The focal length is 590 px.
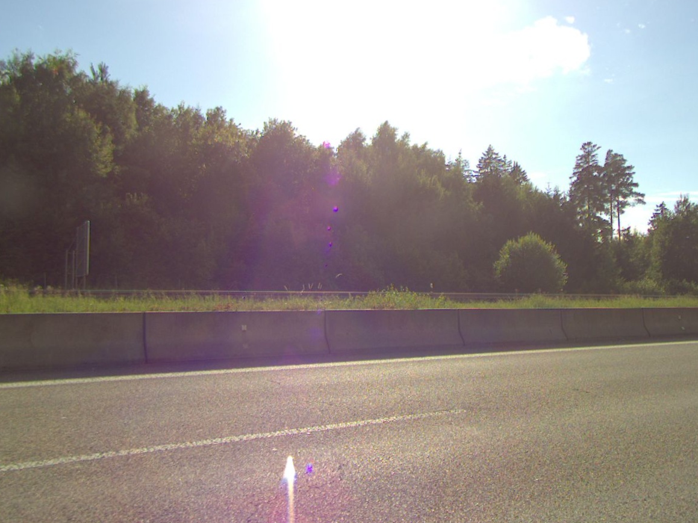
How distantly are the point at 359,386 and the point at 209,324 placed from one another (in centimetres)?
364

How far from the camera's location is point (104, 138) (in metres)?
41.8

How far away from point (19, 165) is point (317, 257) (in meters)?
22.1

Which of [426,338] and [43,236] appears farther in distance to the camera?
[43,236]

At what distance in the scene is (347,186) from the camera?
58161 millimetres

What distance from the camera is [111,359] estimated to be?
30.5 feet

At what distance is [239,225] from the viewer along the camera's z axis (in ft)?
155

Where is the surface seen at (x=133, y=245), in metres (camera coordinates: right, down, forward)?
(-15.18, -1.06, 41.22)

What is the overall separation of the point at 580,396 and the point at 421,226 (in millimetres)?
56858

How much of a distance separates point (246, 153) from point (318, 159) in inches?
395

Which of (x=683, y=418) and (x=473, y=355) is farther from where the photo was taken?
(x=473, y=355)

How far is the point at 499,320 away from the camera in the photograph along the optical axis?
47.0 feet

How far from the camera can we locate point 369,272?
1984 inches

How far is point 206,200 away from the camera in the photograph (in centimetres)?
5033

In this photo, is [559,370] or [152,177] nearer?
[559,370]

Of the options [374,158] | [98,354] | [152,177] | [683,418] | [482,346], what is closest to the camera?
[683,418]

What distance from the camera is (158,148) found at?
53.3 meters

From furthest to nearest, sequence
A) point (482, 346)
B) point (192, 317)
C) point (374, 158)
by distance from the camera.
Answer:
point (374, 158) > point (482, 346) > point (192, 317)

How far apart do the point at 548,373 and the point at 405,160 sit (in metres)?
52.0

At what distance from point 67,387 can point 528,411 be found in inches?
223

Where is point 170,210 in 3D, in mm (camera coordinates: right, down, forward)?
(-15137, -4158, 49756)

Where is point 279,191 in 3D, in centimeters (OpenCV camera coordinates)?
(-652, -627, 5496)

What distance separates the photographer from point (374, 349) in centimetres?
1178
